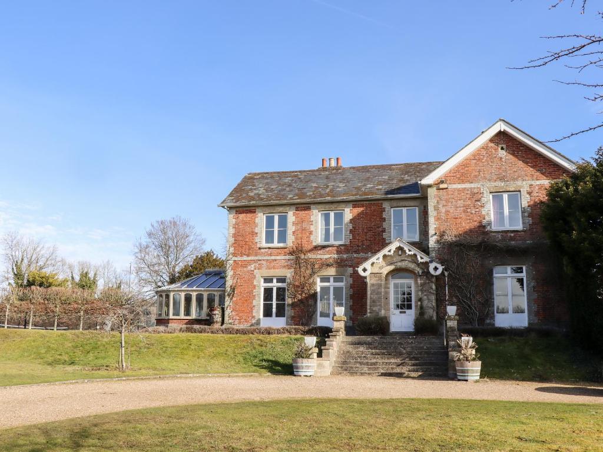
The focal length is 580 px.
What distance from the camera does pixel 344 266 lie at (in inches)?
1045

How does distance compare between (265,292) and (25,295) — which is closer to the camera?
(265,292)

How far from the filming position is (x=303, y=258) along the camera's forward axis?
26984mm

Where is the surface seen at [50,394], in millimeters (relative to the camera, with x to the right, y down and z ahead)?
(-5763, 3858, 13250)

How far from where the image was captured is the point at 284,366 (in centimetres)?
1908

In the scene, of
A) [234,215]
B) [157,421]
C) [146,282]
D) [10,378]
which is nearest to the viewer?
[157,421]

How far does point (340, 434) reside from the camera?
27.3 feet

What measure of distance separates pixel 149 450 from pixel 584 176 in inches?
693

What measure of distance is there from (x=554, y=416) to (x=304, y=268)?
17602mm

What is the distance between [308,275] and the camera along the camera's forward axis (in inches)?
1052

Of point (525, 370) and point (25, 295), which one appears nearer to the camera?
point (525, 370)

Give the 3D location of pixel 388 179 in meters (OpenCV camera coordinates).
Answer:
(4.24, -2.24, 27.97)

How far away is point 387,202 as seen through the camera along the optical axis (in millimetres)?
26531

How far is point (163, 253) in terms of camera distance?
54188 millimetres

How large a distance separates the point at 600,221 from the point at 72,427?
16317 mm

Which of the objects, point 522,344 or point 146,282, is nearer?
point 522,344

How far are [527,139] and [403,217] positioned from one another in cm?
620

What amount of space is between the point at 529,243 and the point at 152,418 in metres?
17.9

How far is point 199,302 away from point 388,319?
1079 centimetres

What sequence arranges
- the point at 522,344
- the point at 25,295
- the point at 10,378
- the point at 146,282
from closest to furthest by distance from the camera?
the point at 10,378, the point at 522,344, the point at 25,295, the point at 146,282

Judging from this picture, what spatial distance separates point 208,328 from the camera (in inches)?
1011

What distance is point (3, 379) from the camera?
15641mm

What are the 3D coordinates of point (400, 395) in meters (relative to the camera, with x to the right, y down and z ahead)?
(2.26, 3.88, 13.22)
